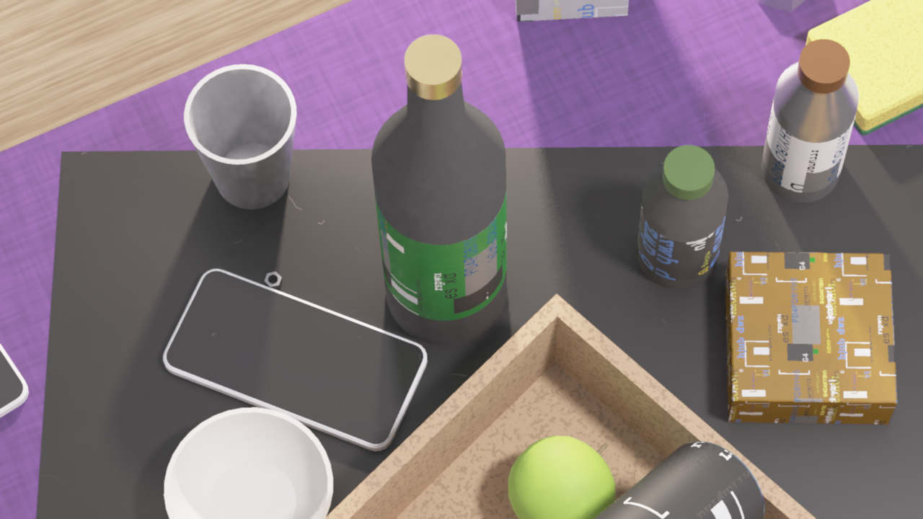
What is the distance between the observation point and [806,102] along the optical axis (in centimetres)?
157.4

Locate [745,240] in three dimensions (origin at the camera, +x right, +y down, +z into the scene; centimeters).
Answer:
(18.0, -1.2, 166.6)

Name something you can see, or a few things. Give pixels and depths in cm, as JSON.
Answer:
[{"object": "bottle", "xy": [682, 219], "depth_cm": 157.0}]

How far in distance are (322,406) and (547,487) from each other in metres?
0.164

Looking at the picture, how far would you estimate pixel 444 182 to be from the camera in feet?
4.768

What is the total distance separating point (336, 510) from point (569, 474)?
137 mm

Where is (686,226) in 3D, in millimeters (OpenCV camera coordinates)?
(134, -20, 1573)

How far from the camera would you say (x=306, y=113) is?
170.9 cm

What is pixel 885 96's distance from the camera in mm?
1678

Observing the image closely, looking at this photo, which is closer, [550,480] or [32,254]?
[550,480]

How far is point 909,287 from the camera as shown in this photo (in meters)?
1.651

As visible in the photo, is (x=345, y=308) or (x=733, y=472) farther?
(x=345, y=308)

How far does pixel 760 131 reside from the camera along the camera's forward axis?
66.85 inches

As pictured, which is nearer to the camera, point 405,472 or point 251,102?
point 405,472

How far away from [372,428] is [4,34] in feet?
3.620

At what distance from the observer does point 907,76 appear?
1684 millimetres

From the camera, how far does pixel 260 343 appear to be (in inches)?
64.34

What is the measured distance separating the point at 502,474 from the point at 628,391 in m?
0.098
